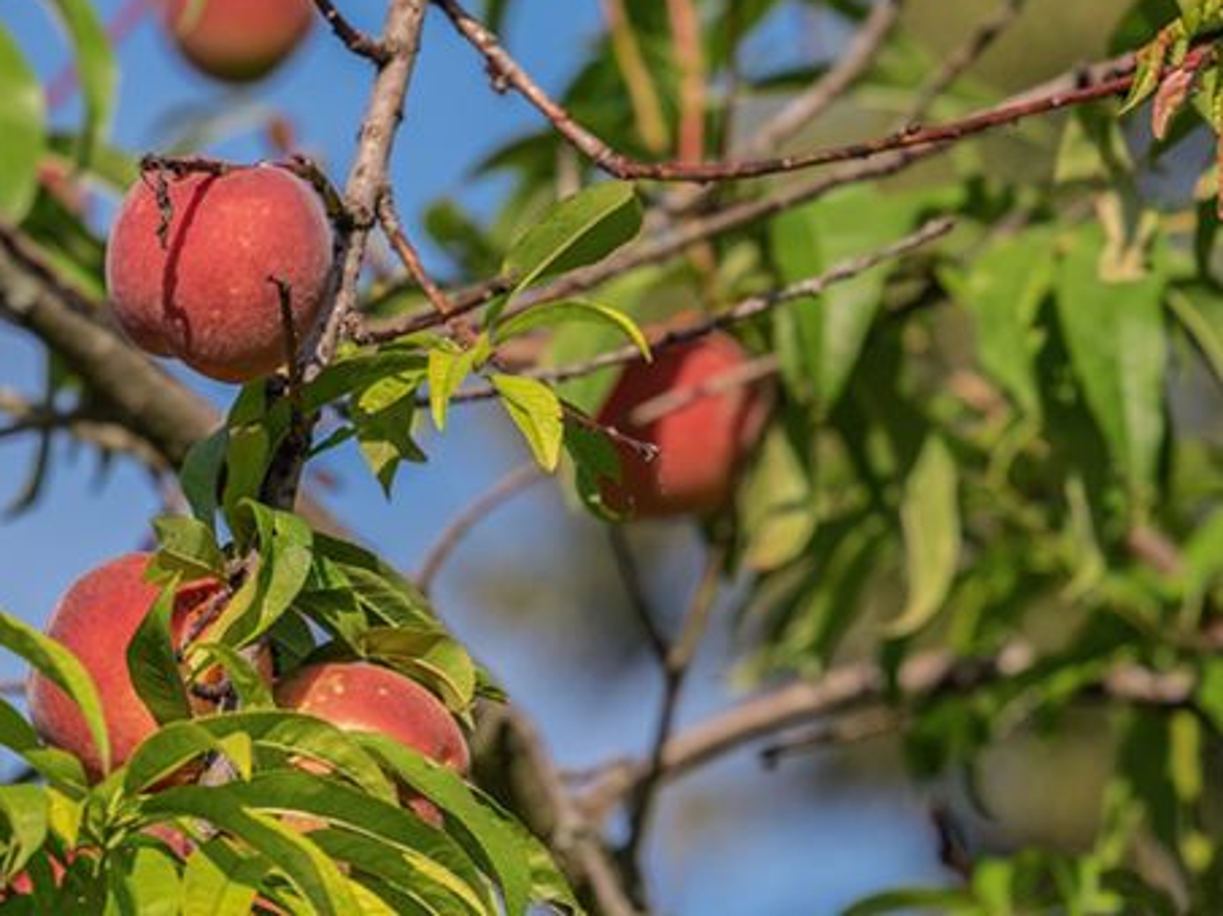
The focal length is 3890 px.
**What's the depth of the red peach @ (x=106, y=657) in this frame? (Unit: m) Roughly is fine. Leave out the unit.**
1.19

**What's the depth of the ripe peach @ (x=220, y=266) in this frame? (Unit: m) Roughly is fine. Leave out the unit.**
1.20

**What's the depth of pixel (x=263, y=401) in this frame? (Unit: m) Roughly is fine. Leave out the unit.**
1.20

**What's the depth of pixel (x=290, y=303) in this frame? (Unit: m) Roughly is fine. Leave out the unit.**
1.18

**What's the depth of pixel (x=139, y=671) in this frame? (Unit: m) Roughly is fine. Leave out the unit.**
1.15

**What's the depth of pixel (x=1116, y=349) in this frame? (Unit: m) Roughly is fine. Leave out the unit.**
1.71

**What is the Euclidean distance between the ripe peach @ (x=220, y=266) and the red peach @ (x=106, y=657)? (Unit: m) Roughly is fine. Leave out the unit.**
0.13

**How far would I have to move to get from pixel (x=139, y=671) to pixel (x=263, y=401) in a straight line? (Unit: m) Roughly is fine. Leave out the unit.**
0.10

